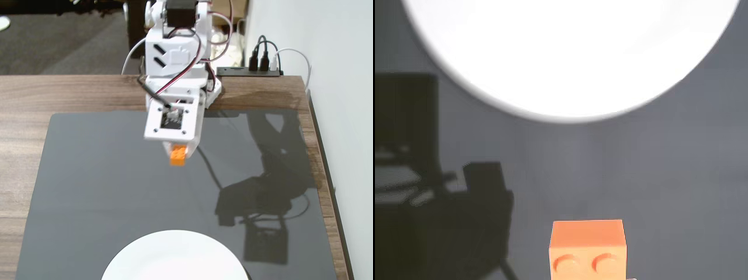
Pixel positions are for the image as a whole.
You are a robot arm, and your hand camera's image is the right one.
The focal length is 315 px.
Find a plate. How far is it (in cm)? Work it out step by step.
Location: (576, 19)
Edge pixels: (416, 30), (723, 30)
Apparent size = 723 - 416 = 307 px
Physical size ≈ 17.0 cm
Depth = focal length · physical size / apparent size = 315 · 17.0 / 307 = 17.4 cm
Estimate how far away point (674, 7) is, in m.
0.18
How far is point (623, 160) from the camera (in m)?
0.20
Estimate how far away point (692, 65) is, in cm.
17.5
